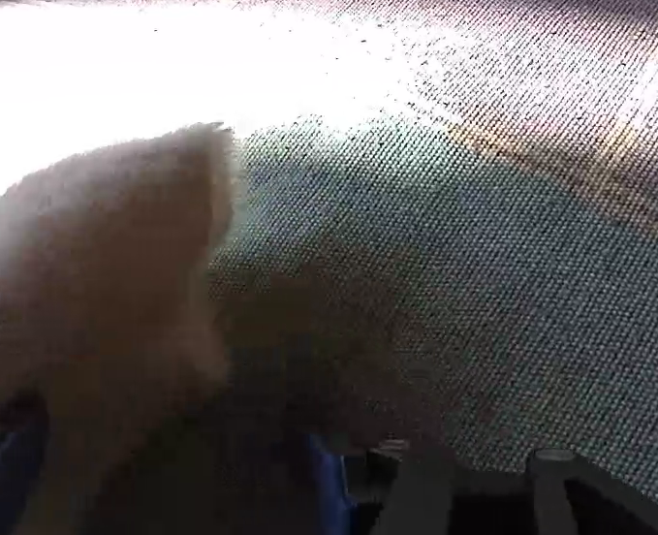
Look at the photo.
How far from the camera would you say the surface at [65, 504] is? Report lengths in cm. Number only.
13.9
Camera distance of the surface at [651, 80]? Report lengths in cm. Number only.
16.3
What's the camera depth reading for the surface at [574, 164]? Report lengths in cm. Number only.
15.9
The surface at [312, 268] vs the surface at [520, 380], which is nearer the lens?
surface at [520, 380]
